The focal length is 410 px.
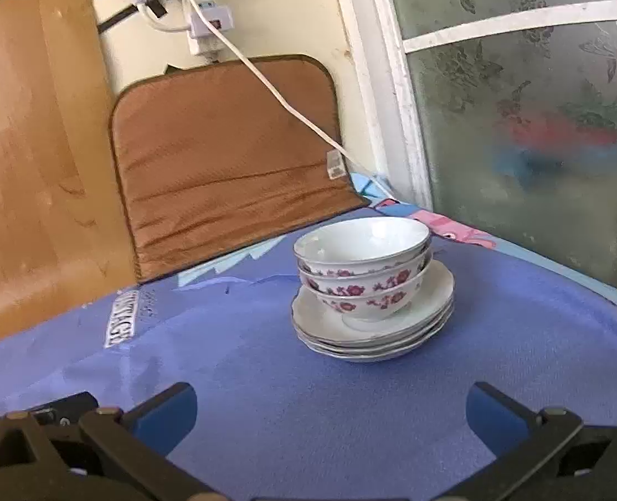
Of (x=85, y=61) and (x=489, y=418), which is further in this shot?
(x=85, y=61)

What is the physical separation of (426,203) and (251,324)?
481mm

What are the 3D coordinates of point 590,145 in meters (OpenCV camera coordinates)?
(0.315, -0.126, 0.376)

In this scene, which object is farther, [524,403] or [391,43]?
[391,43]

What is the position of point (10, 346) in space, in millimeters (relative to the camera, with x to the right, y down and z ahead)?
(-428, 125, 463)

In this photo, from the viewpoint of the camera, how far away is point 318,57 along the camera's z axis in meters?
0.670

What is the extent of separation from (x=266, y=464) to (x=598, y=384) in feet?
0.668

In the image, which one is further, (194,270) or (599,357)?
(194,270)

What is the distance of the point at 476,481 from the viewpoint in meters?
0.056

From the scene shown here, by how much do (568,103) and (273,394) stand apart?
43.3cm

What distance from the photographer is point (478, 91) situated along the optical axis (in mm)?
516

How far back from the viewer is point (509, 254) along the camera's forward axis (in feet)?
1.078

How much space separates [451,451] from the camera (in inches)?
7.38

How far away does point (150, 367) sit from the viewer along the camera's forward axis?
322 mm

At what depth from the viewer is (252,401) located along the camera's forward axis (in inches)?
10.26

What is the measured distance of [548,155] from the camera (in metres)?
0.446

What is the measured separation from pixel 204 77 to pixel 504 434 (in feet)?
2.066
